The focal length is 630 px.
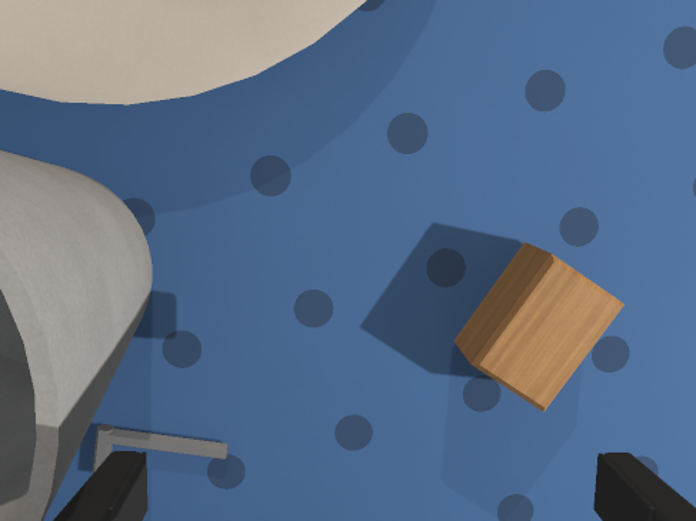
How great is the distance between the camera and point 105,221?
5.60 inches

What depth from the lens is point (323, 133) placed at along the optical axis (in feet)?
0.585

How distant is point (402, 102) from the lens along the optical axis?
17.8 centimetres

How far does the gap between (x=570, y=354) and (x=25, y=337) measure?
133mm

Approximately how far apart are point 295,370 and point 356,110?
0.078 m

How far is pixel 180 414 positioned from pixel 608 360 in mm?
130

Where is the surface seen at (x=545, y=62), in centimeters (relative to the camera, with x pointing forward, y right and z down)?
(17.8, 5.5, -5.6)

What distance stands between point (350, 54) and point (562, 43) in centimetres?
5.9

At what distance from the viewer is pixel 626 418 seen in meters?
0.198

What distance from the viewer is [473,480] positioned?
199mm

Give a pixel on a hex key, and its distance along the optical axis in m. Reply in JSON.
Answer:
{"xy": [152, 443], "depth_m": 0.187}

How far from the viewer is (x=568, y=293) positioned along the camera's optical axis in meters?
0.165

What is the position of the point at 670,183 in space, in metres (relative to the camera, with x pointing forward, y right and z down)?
(0.186, 0.094, -0.023)

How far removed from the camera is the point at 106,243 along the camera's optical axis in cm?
13.3

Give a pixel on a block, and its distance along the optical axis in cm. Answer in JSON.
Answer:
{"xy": [536, 326], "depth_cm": 16.6}

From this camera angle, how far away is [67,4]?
0.159 meters
